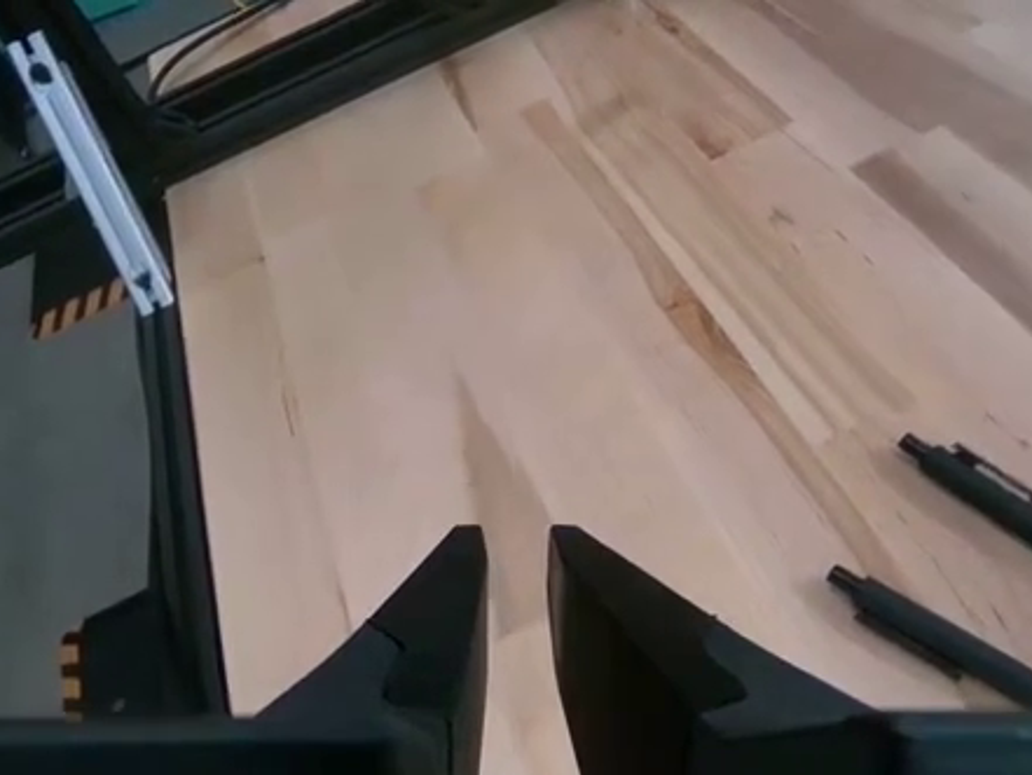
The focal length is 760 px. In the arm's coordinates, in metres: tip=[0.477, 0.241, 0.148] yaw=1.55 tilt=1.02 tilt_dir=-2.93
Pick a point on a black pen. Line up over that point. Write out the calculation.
Black pen: at (951, 467)
Spot straight below the gripper: (665, 757)
Gap right in the picture ≈ 0.101 m
Gap up in the picture ≈ 0.077 m
Picture right, in the arm's axes = (cos(yaw), sin(yaw)) = (cos(1.55), sin(1.55)) = (0.021, 1.000)
Picture up, in the arm's axes = (-sin(yaw), cos(yaw)) = (-1.000, 0.021)
Move = gap right · picture right + gap up · picture up = 0.101 · (0.021, 1.000) + 0.077 · (-1.000, 0.021) = (-0.075, 0.103) m
Target = tip + move = (0.477, 0.241) + (-0.075, 0.103) = (0.402, 0.344) m
Length of the move = √((-0.075)² + 0.103²) = 0.127 m
Lined up already (within 0.02 m)? 0.127 ≥ 0.02, so no
